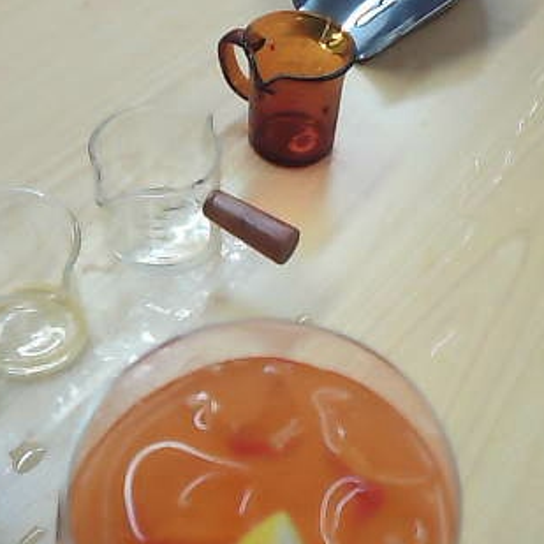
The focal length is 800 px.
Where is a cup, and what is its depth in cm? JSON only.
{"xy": [296, 50], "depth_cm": 42.6}
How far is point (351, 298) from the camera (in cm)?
40.5
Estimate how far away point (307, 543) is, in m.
0.14
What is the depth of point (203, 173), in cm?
43.4
